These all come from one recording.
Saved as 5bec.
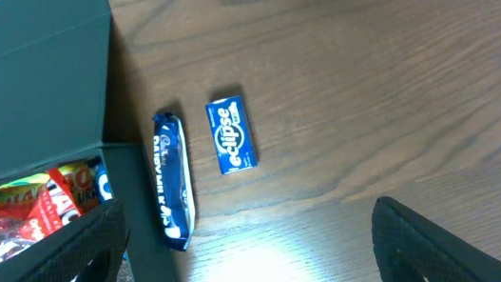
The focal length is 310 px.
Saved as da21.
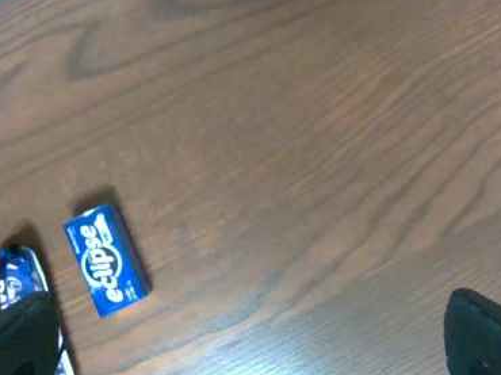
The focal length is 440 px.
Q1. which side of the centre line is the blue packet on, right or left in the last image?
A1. left

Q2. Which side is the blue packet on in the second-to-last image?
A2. left

